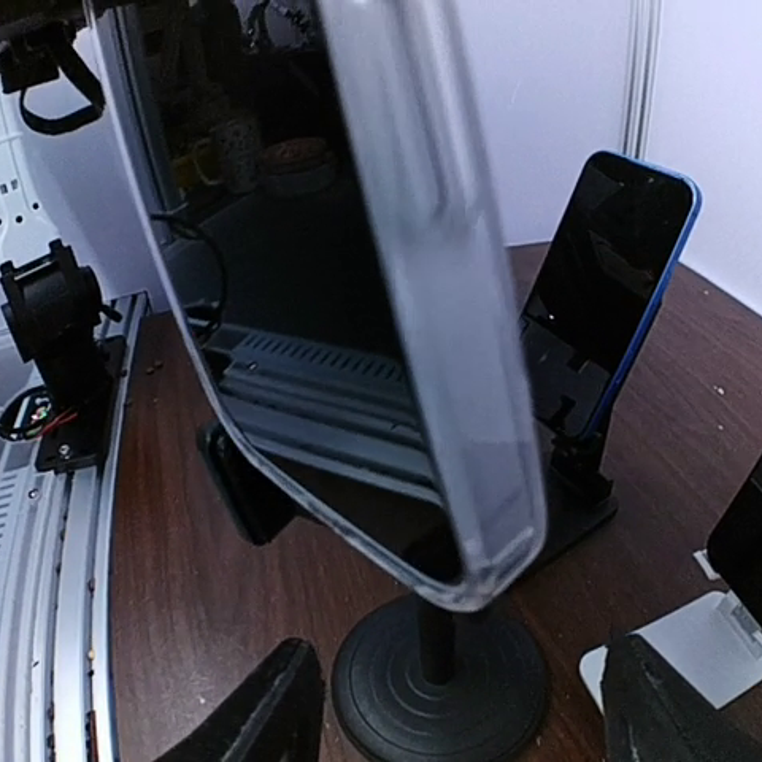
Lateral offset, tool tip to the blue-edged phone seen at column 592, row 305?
Close to 2.7 inches right.
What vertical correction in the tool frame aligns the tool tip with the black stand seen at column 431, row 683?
Around 6.1 inches down, I think.
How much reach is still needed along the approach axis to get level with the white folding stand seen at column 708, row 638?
4.7 inches more.
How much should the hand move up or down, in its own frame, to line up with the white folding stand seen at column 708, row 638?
It's 6.2 inches down.
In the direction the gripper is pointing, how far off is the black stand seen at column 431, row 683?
Still 3.9 inches.
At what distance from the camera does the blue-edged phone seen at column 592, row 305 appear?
That's 10.4 inches.
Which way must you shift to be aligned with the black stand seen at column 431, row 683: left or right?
Hmm, left.
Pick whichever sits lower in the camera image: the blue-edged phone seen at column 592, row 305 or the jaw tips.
The jaw tips are lower in the camera image.
